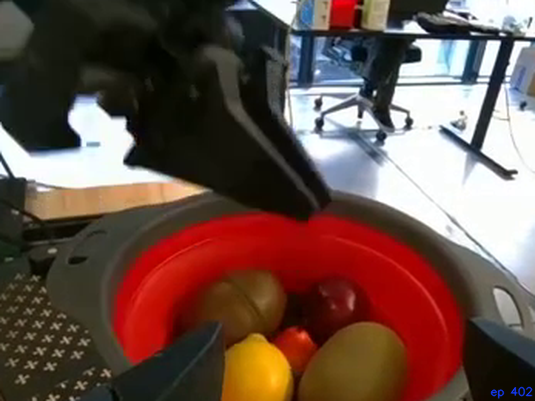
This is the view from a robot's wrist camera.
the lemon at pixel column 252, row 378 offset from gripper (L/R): left by 4cm
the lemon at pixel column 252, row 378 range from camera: 25cm
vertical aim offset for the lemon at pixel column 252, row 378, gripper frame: down by 9cm
